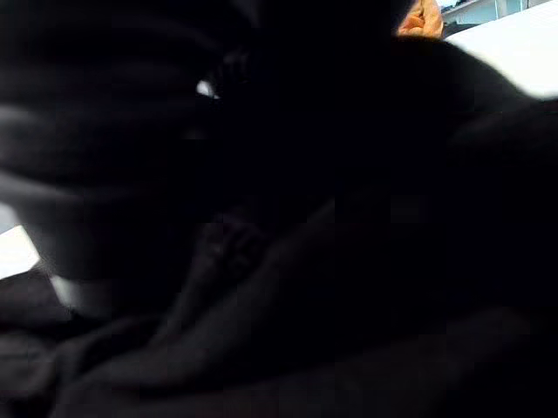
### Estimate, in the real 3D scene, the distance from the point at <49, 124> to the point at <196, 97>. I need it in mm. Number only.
34

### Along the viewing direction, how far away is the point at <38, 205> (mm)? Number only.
61

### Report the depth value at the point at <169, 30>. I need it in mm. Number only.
63

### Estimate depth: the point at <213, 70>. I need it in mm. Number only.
73

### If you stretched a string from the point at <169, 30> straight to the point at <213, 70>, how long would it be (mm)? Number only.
14

